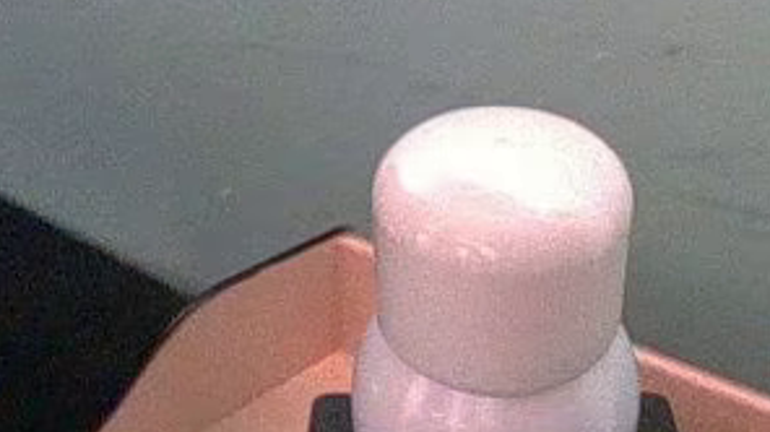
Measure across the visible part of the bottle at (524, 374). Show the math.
Physical size ≈ 3.8 cm
Endpoints: (355, 381), (636, 371)
Apparent size = √((636 - 355)² + (381 - 371)²) = 281 px
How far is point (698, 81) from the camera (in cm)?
40.5
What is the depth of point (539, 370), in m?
0.124
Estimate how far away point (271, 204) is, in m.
0.589
